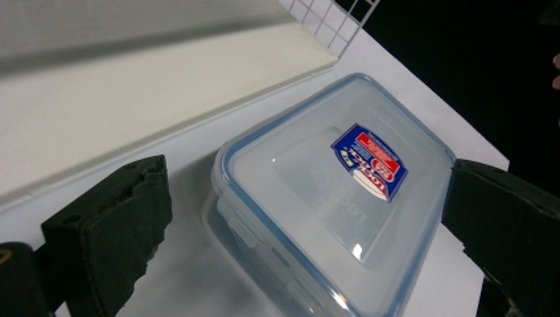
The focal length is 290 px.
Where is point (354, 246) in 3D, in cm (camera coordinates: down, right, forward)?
(4.6, 3.9, 15.2)

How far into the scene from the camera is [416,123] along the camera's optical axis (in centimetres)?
25.3

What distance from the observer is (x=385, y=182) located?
188mm

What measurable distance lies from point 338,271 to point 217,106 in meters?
0.17

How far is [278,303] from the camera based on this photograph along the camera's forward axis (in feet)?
0.59

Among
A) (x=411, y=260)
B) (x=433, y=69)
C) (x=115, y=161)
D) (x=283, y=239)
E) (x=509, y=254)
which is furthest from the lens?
(x=433, y=69)

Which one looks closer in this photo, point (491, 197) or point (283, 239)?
point (491, 197)

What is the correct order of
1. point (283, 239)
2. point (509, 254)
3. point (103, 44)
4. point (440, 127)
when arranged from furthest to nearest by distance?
point (440, 127) > point (103, 44) > point (283, 239) > point (509, 254)

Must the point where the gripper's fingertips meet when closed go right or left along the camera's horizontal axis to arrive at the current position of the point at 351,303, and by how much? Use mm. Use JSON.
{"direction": "right", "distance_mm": 24}

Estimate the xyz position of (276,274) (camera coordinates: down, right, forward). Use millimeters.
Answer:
(59, -2, 146)

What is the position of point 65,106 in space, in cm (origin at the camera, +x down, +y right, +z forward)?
(-3.4, -14.1, 18.7)

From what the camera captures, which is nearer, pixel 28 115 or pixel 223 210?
pixel 223 210

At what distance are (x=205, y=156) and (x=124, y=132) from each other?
2.32 inches

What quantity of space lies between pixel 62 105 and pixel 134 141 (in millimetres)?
50

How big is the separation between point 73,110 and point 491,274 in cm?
23.1

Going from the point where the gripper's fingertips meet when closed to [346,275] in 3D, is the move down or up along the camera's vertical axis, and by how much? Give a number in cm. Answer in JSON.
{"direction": "down", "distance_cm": 5.0}

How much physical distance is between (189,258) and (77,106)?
12.6 cm

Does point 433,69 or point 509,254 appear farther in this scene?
point 433,69

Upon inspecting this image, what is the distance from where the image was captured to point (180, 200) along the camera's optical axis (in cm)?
19.8

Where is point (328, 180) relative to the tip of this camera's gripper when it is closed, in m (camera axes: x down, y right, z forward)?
(0.005, 0.019, 0.056)

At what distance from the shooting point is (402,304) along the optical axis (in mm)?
145

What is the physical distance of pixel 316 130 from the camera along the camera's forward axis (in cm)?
19.0

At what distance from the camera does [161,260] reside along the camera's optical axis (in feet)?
0.56

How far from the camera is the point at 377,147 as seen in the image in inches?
8.10

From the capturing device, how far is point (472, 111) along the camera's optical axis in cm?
56.5

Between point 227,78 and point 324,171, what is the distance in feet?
0.48

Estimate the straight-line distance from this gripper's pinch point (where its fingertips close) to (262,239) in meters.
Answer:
0.05
